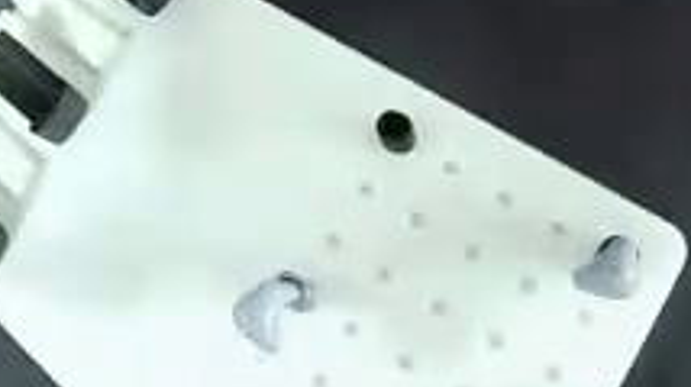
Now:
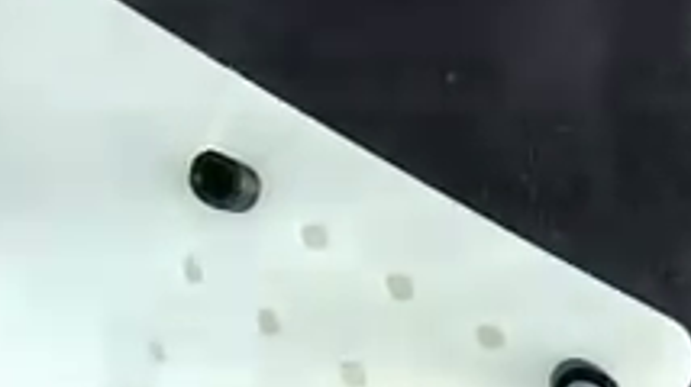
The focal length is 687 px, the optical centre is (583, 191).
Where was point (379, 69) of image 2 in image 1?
[491, 76]
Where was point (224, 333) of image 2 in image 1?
[384, 228]
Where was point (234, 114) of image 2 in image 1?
[399, 95]
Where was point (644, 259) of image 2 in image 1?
[655, 192]
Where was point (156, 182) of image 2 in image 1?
[343, 131]
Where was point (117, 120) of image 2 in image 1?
[313, 96]
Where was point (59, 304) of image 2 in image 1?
[256, 212]
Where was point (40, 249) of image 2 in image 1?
[243, 176]
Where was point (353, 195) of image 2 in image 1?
[478, 144]
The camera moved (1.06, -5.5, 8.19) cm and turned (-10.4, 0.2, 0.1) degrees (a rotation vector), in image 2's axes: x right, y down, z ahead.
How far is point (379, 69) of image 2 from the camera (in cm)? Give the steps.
Same point in image 1: (491, 76)
Lens distortion: too large to triangulate
Estimated depth ≈ 13.9 cm
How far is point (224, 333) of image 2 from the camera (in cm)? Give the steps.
Same point in image 1: (384, 228)
Lens distortion: too large to triangulate
Estimated depth ≈ 12.3 cm
